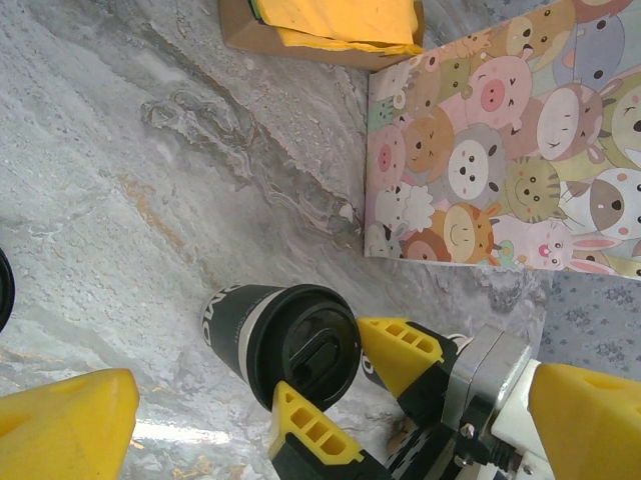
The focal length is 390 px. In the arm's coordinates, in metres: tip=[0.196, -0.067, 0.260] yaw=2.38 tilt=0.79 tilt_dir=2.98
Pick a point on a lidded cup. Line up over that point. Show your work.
Lidded cup: at (290, 345)
Going straight down, the gripper lands at: (113, 278)
Error right in the picture ≈ 0.074 m
Error up in the picture ≈ -0.034 m
Picture right, in the arm's axes = (cos(yaw), sin(yaw)) = (cos(2.38), sin(2.38)) = (-0.724, 0.690)
Picture up, in the arm's axes = (-sin(yaw), cos(yaw)) = (-0.690, -0.724)
Move = error right × picture right + error up × picture up = 0.074 × (-0.724, 0.690) + (-0.034) × (-0.690, -0.724) = (-0.030, 0.076) m
Goal = tip + move = (0.196, -0.067) + (-0.030, 0.076) = (0.166, 0.009) m
Length of the move = √((-0.030)² + 0.076²) = 0.082 m
Lined up to begin with (within 0.02 m)? 0.082 ≥ 0.02, so no
